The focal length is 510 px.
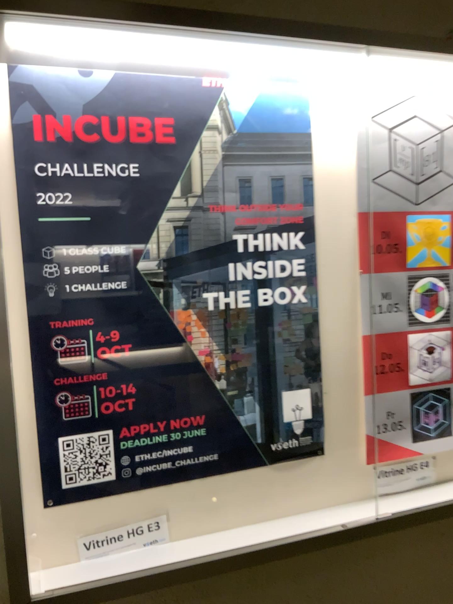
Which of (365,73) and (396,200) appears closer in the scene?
(365,73)

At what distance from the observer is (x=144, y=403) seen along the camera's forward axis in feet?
4.65

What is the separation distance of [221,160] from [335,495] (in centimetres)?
111

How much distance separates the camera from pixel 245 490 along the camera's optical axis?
1.53 meters

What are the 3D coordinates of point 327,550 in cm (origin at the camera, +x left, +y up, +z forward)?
(-34, -84, 167)

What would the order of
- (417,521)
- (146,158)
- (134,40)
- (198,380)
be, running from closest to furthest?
(134,40), (146,158), (198,380), (417,521)

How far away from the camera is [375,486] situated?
1675 millimetres

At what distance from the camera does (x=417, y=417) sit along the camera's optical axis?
5.57ft

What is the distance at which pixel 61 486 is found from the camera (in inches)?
53.4

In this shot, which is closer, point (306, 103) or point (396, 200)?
point (306, 103)

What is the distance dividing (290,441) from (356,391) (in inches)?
10.6

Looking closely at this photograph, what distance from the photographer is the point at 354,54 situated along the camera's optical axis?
141 cm

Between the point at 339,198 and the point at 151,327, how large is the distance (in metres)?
0.71

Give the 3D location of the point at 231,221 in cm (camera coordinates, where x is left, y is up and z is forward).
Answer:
(-2, 21, 146)

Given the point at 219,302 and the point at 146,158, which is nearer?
the point at 146,158

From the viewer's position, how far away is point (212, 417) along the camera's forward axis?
4.86 ft

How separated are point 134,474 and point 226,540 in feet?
1.06

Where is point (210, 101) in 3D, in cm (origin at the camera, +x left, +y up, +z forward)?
(4, 54, 141)

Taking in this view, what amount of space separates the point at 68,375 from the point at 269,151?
848 millimetres

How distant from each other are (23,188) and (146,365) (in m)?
0.56

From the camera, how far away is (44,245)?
4.27ft

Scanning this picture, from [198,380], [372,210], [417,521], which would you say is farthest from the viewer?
[417,521]

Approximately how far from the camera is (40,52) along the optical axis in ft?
3.91
